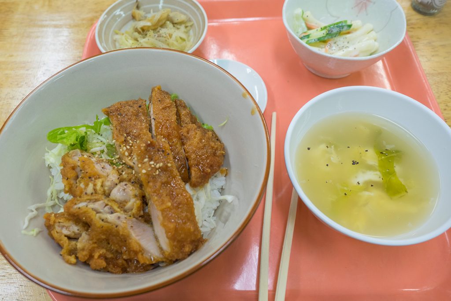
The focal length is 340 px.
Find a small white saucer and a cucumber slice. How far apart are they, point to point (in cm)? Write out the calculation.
Small white saucer: pixel (246, 79), depth ≈ 31.5 cm
Cucumber slice: pixel (327, 30), depth ≈ 32.3 cm
Offset across the image ≈ 9.1 cm
Depth offset = 32.3 - 31.5 = 0.8 cm
Distance = √(offset across the image² + depth offset²) = √(9.1² + 0.8²) = 9.1 cm
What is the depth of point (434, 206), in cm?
22.9
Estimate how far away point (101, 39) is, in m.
0.324
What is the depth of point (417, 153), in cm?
25.2
